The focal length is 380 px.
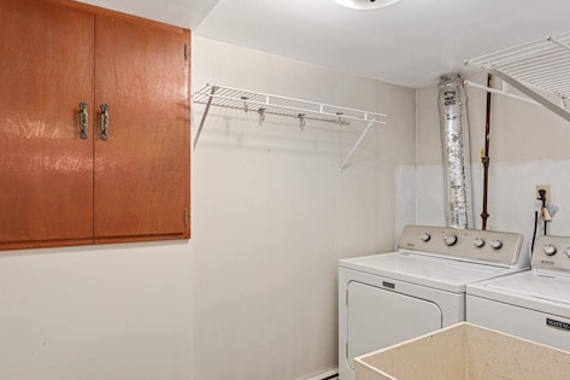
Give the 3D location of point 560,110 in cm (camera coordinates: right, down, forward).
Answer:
(82, -24, 112)

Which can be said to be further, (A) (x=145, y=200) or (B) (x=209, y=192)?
(B) (x=209, y=192)

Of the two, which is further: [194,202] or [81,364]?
[194,202]

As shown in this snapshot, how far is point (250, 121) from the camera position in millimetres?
2288

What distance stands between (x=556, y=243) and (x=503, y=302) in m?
0.65

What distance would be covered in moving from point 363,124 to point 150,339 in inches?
77.7

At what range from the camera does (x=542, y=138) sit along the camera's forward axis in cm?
237

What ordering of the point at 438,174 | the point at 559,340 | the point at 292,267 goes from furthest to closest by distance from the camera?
1. the point at 438,174
2. the point at 292,267
3. the point at 559,340

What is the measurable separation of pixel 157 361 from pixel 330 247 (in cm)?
130

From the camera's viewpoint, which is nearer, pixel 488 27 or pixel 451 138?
pixel 488 27

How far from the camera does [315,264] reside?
8.32 feet

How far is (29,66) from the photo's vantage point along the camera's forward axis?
1.54 metres

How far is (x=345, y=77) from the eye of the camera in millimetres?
2702

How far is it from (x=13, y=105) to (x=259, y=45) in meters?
1.28

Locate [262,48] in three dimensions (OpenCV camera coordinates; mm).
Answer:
(-135, -845, 2299)

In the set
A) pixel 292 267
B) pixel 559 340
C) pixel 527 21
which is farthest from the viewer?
pixel 292 267

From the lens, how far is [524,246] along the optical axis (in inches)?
88.4

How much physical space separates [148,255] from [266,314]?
0.90 meters

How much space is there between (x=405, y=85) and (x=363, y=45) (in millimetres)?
913

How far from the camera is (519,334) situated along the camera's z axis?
1.57 meters

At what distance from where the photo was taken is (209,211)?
2145 millimetres

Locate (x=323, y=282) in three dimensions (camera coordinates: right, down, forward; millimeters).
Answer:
(264, 631, 2569)

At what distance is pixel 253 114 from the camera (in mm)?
2301
